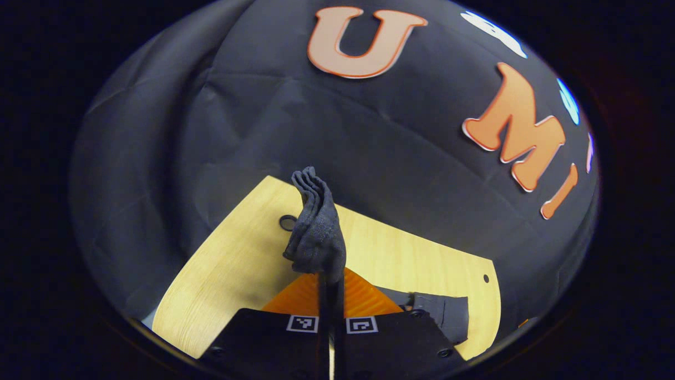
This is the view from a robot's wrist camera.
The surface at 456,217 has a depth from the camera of 51cm.
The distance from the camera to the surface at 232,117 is 48cm.
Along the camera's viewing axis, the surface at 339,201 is 62cm out.
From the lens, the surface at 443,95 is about 31cm away.
